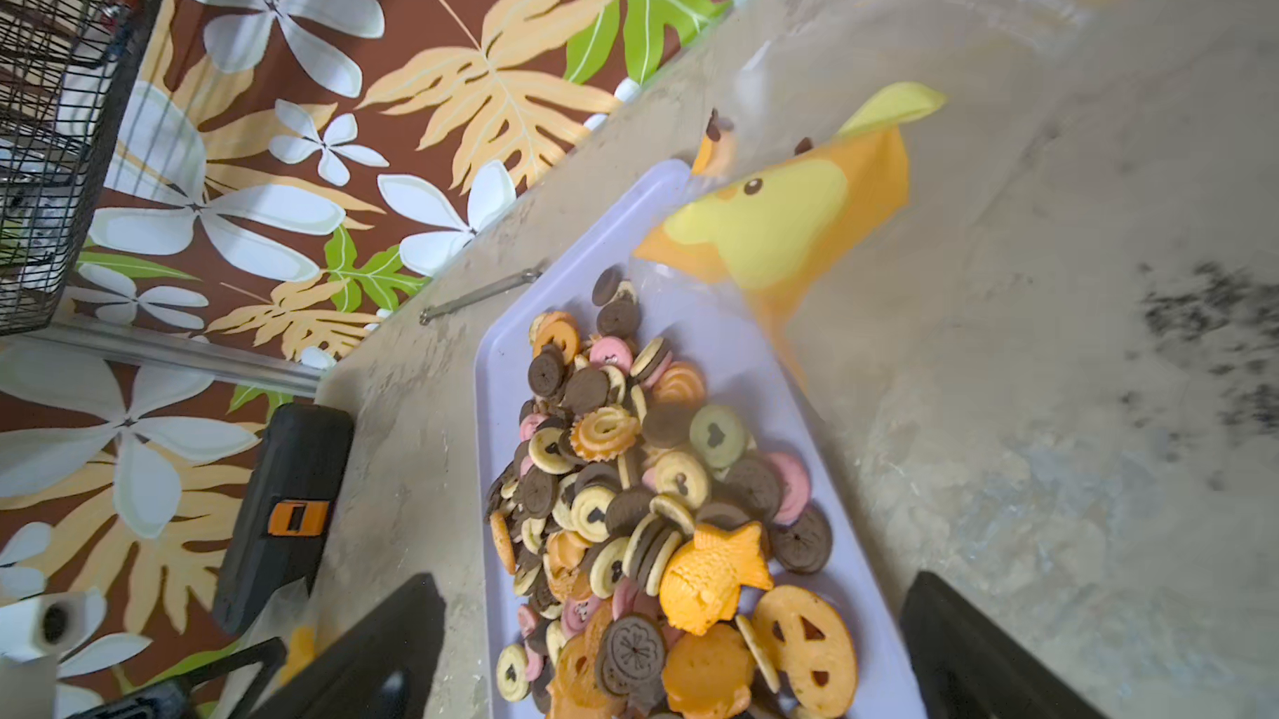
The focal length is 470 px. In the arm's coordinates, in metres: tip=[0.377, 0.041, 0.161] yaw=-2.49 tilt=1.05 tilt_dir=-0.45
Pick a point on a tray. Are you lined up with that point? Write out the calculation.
Tray: pixel (713, 334)
Spot straight below the gripper: (890, 581)
Gap right in the picture: about -0.081 m
Gap up in the picture: about 0.126 m
Picture right, in the arm's axes = (cos(yaw), sin(yaw)) = (cos(-2.49), sin(-2.49)) = (-0.795, -0.606)
Picture up, in the arm's axes = (-sin(yaw), cos(yaw)) = (0.606, -0.795)
Move = gap right * picture right + gap up * picture up = -0.081 * (-0.795, -0.606) + 0.126 * (0.606, -0.795) = (0.141, -0.051) m
New position = tip + move = (0.377, 0.041) + (0.141, -0.051) = (0.518, -0.010) m
Length of the move = sqrt(0.141^2 + (-0.051)^2) = 0.150 m
Lined up (within 0.02 m)? 0.150 >= 0.02, so no
